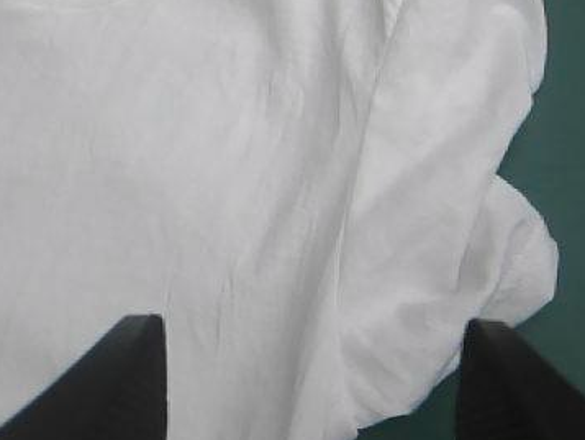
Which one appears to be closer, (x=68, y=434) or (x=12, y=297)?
(x=68, y=434)

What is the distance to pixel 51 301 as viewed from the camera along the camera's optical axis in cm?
33.5

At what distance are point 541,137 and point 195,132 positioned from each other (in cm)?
14.0

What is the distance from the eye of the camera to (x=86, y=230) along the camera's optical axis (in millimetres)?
338

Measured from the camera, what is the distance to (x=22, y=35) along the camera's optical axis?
0.35 m

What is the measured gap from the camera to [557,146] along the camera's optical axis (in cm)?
31.5

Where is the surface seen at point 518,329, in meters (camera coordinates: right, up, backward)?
(0.085, -0.041, -0.308)

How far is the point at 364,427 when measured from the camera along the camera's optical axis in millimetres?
313

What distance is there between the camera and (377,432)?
0.31 metres

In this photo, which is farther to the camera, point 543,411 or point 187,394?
point 187,394

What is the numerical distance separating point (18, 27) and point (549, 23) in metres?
0.23

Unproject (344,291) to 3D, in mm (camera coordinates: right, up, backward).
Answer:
(19, -26, -302)

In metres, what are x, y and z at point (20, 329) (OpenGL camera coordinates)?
(-0.110, -0.044, -0.335)

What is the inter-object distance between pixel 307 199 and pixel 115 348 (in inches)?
8.73

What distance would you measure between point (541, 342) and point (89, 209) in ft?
0.61

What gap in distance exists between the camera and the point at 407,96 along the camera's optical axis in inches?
12.59

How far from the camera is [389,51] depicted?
12.79 inches

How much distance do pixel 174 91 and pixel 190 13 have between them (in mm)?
35

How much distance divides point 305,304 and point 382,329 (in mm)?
36

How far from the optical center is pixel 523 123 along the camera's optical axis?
0.32 m
